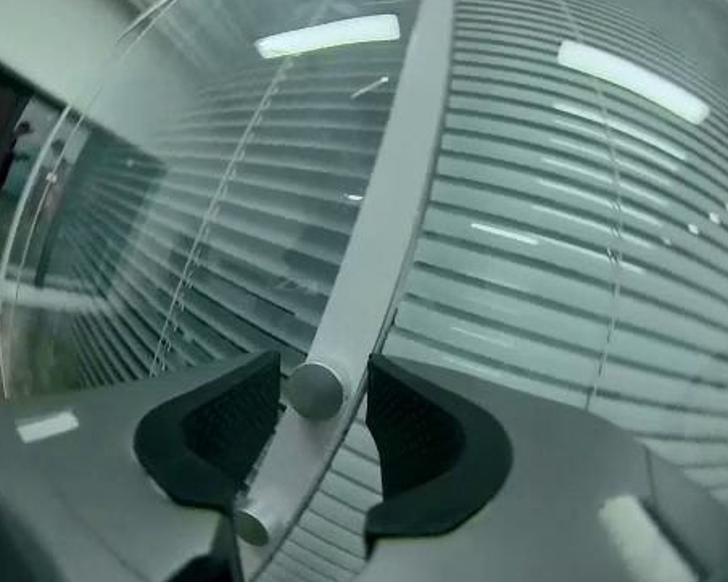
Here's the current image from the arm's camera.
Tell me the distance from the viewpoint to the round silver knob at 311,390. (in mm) Roughly 125 mm.
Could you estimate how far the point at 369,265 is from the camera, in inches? Looks like 4.8 in.
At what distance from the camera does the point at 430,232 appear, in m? The camera is 0.149 m from the point at 430,232.
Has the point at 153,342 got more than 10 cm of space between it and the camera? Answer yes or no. yes
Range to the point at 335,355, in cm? I'd estimate 12.6 cm.
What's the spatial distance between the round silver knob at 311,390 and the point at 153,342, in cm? Around 19.6 cm.
